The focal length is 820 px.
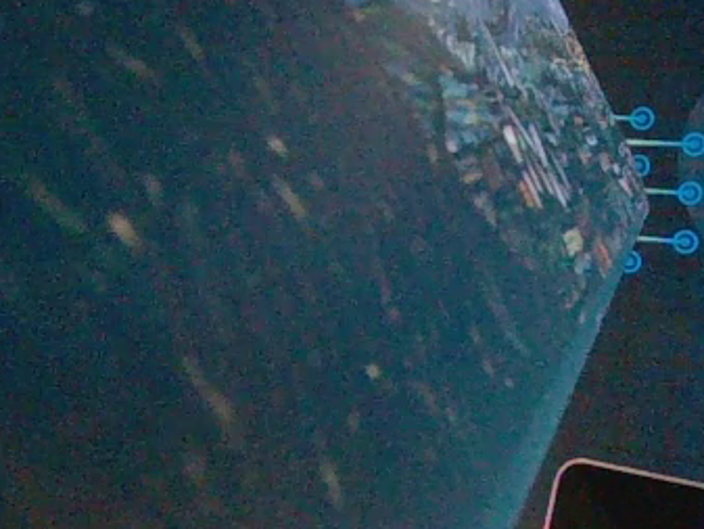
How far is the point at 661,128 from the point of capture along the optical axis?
621 mm

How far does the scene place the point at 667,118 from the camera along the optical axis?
619mm

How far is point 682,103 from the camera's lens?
0.615 meters

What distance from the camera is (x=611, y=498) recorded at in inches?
7.53

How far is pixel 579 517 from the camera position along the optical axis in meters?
0.192

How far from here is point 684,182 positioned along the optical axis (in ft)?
2.012

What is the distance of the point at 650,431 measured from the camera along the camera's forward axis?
2.025 ft
